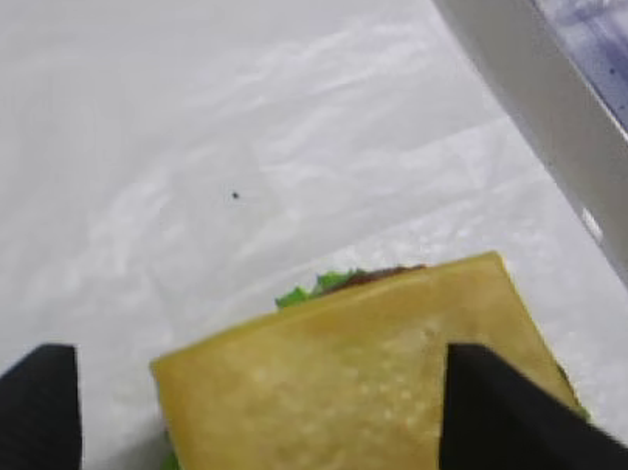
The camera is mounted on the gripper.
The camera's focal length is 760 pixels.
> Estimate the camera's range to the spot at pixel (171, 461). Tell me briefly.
The camera sees the spot at pixel (171, 461) at a depth of 177 millimeters.
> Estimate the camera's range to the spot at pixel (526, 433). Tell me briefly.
The camera sees the spot at pixel (526, 433) at a depth of 91 millimeters.
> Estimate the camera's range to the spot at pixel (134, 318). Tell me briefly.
The camera sees the spot at pixel (134, 318) at a depth of 208 millimeters.
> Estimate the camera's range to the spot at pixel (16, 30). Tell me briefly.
The camera sees the spot at pixel (16, 30) at a depth of 239 millimeters.
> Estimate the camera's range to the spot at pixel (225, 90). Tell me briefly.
The camera sees the spot at pixel (225, 90) at a depth of 250 millimeters.
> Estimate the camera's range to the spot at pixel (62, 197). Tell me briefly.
The camera sees the spot at pixel (62, 197) at a depth of 218 millimeters.
